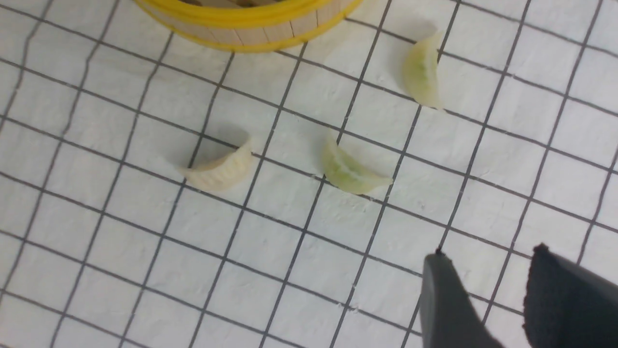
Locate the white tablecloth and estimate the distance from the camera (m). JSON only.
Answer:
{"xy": [120, 218], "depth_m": 0.326}

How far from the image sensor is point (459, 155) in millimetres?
322

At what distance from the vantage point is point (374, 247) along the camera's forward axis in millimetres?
320

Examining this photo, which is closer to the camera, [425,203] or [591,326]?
[591,326]

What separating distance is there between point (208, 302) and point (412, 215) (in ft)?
0.530

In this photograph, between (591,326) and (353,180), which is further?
(353,180)

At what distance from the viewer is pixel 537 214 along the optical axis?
1.044 feet

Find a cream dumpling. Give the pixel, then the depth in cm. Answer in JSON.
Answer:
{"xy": [219, 170], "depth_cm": 30.1}

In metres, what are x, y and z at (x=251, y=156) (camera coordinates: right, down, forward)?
(-0.050, -0.019, 0.324)

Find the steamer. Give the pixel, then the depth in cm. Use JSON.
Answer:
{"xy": [250, 33], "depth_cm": 28.6}

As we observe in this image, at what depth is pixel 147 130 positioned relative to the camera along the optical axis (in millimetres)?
327

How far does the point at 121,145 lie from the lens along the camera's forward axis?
328 millimetres

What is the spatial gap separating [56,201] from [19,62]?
0.360 ft

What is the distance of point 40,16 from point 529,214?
1.289 ft

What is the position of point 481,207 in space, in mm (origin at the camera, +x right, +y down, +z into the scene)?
(119, 19, 319)

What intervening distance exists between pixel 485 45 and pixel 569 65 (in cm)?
6.3

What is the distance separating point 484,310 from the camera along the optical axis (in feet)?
1.040

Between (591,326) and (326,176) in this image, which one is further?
(326,176)

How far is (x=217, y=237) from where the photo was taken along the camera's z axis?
32.4 cm

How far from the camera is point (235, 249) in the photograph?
0.324 m

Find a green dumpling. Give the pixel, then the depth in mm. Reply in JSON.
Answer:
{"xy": [352, 169], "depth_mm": 299}
